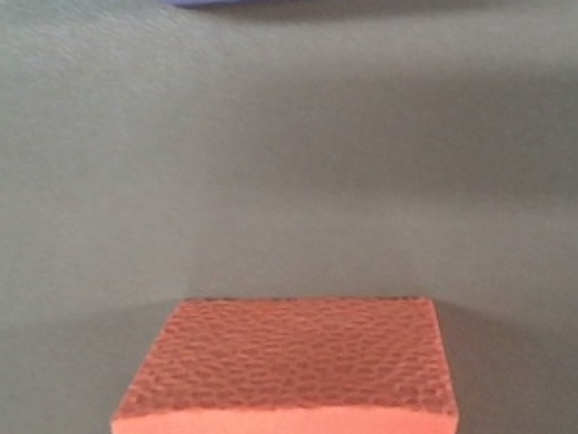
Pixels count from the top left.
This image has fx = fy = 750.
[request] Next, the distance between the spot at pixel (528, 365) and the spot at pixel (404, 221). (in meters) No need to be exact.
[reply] 0.05
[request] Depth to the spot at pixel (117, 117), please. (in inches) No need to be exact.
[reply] 7
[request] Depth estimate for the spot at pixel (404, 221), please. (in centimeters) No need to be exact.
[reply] 18
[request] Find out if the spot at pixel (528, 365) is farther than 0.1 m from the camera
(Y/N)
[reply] Y.
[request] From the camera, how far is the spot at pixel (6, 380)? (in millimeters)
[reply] 194
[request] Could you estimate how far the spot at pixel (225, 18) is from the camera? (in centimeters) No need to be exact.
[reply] 17
